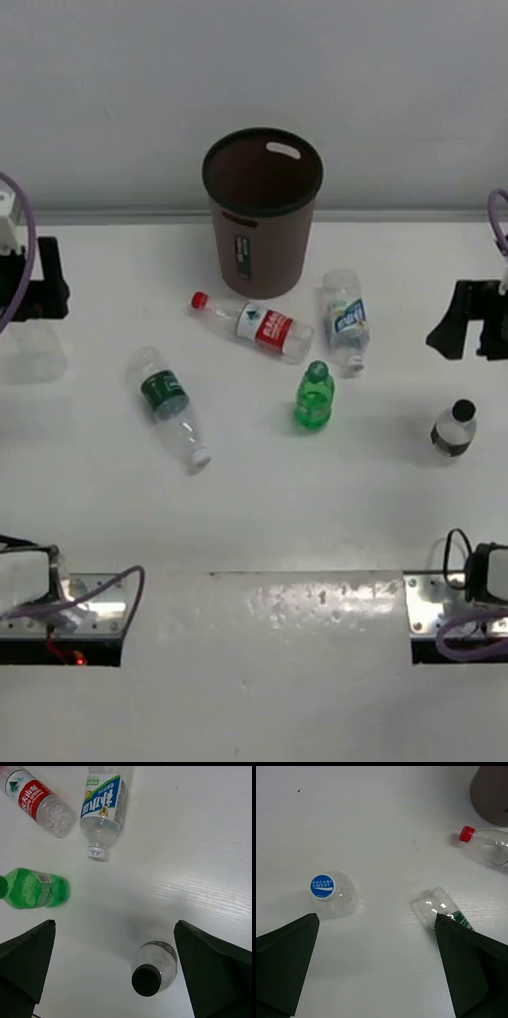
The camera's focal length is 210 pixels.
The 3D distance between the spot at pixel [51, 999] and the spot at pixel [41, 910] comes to 6.9 inches.
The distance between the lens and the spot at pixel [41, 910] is 16.0 inches.
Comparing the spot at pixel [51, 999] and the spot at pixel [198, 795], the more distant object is the spot at pixel [51, 999].
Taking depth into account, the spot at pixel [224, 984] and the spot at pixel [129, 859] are 11.9 inches apart.
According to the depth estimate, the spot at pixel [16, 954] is 3.5 inches from the camera.
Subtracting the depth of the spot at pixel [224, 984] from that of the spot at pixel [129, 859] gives 11.2 inches.
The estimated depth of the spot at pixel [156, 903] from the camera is 13.9 inches.
